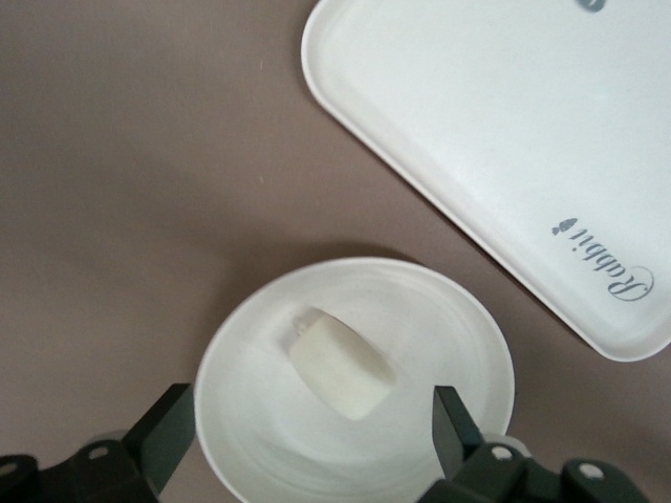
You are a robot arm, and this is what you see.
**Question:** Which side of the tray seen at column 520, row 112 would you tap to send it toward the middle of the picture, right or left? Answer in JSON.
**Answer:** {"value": "right"}

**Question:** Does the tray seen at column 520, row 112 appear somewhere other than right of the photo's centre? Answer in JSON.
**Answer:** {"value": "no"}

